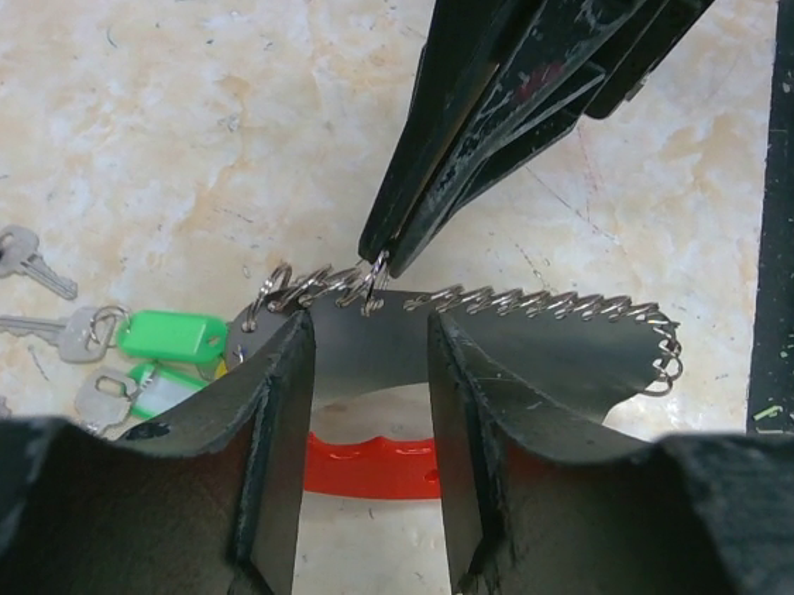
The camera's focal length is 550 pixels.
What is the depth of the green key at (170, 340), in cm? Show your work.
Real span ≈ 2.1 cm
Opposite edges: (169, 359), (174, 311)
Span in the image = √((174 − 169)² + (359 − 311)²) = 48 px
Depth = focal length × real span / span in the image = 550 × 2.1 / 48 = 24.1 cm
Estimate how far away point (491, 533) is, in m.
0.069
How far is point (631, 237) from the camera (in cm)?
26.0
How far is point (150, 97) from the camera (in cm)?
29.7
